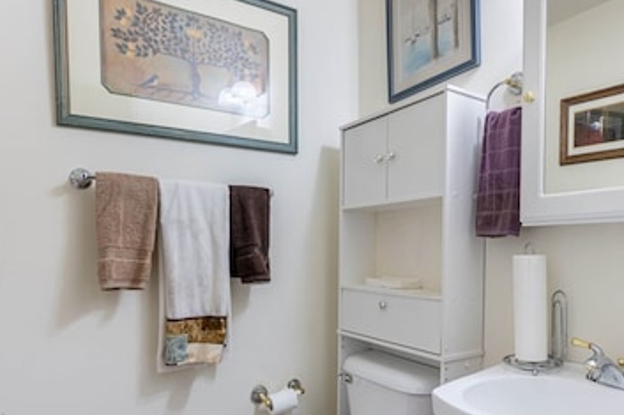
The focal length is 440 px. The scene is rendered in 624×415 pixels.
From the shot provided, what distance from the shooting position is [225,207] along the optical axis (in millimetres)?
1563

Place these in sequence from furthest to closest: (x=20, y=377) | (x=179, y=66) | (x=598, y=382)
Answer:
1. (x=179, y=66)
2. (x=20, y=377)
3. (x=598, y=382)

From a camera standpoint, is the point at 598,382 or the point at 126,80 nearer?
the point at 598,382

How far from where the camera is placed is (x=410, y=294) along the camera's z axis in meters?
1.37

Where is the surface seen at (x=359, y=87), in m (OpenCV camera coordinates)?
(0.22, -0.51, 2.01)

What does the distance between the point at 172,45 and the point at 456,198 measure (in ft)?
3.54

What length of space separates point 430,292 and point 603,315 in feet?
1.75

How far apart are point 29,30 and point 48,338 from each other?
90cm

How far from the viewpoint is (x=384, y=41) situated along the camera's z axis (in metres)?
1.90

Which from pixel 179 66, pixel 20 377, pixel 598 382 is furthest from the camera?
pixel 179 66

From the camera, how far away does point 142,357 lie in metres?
1.48

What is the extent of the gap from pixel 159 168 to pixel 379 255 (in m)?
0.88

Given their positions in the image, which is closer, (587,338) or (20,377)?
(587,338)

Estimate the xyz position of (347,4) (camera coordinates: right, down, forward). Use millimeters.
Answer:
(164, -850, 2018)

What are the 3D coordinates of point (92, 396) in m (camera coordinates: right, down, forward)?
(-0.69, 0.61, 1.40)

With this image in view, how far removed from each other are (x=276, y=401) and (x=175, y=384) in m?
0.36

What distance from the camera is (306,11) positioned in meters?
1.91

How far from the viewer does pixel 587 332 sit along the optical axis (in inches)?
42.3

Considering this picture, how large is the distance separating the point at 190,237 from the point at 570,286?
1.16 meters

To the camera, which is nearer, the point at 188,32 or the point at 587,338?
the point at 587,338

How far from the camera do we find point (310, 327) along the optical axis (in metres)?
1.77

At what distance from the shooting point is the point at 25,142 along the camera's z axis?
4.58ft

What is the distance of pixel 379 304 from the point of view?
1.48 m
